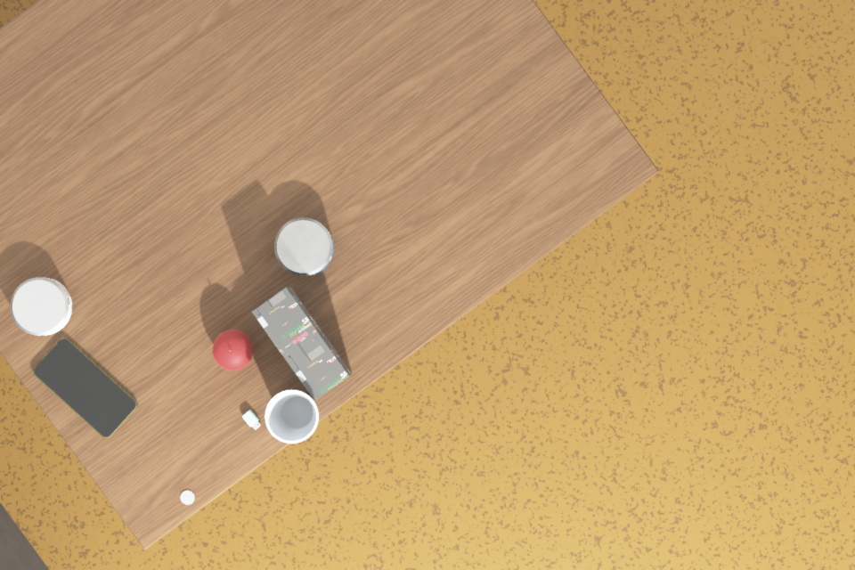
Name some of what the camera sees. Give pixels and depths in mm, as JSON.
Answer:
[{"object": "can", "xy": [304, 247], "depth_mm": 2581}]

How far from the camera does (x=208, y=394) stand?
2.613m

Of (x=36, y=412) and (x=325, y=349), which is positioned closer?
(x=325, y=349)

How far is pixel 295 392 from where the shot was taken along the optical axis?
2507 millimetres

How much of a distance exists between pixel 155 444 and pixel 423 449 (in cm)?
73.3

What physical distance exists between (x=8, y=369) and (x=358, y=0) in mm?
1067

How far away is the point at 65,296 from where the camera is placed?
2.583 meters

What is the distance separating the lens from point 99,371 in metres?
2.606

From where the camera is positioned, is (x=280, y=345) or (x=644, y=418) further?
(x=644, y=418)

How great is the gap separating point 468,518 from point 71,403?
89.6cm

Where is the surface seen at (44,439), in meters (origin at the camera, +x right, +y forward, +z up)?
(-0.697, 3.229, -0.281)

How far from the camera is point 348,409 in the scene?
3229 mm

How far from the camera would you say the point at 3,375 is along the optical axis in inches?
127.21

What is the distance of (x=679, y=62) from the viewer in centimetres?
323.6

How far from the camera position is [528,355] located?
3.230m

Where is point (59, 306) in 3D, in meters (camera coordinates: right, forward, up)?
(-0.535, 2.580, -0.032)

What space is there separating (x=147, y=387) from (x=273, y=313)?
242 millimetres
